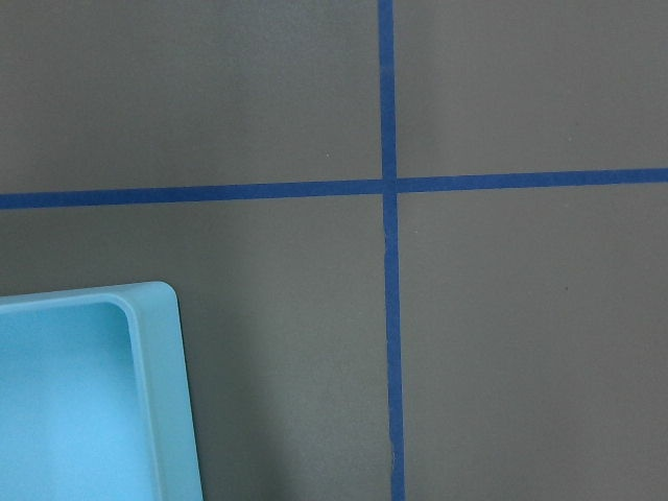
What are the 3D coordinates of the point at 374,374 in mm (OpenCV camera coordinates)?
(29, 90, 344)

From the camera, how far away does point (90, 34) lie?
12.31 inches

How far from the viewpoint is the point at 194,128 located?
0.322 metres

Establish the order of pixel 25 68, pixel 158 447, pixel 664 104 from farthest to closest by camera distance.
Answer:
pixel 664 104, pixel 25 68, pixel 158 447

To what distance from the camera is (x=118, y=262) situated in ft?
1.071

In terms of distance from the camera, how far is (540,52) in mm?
330

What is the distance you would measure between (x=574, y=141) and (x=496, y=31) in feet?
0.306

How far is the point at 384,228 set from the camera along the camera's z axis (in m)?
0.335

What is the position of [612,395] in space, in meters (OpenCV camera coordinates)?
(0.206, 0.108, 0.355)

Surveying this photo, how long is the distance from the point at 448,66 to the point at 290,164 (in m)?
0.126

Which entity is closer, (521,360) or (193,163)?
(193,163)

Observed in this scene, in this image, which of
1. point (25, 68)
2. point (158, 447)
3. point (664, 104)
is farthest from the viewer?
point (664, 104)

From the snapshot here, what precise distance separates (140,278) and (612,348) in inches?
13.42

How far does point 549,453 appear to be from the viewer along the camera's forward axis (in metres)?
0.357

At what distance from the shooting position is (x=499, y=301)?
344mm

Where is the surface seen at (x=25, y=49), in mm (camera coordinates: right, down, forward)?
(-200, -129, 311)

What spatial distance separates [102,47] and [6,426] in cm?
26.3

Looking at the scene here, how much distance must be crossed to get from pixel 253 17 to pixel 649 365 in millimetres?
376

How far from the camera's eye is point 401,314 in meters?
0.341

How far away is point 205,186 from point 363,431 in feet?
0.677

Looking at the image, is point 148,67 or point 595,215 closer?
point 148,67

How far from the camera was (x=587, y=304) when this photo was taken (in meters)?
0.348

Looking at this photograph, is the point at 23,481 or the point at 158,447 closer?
the point at 158,447
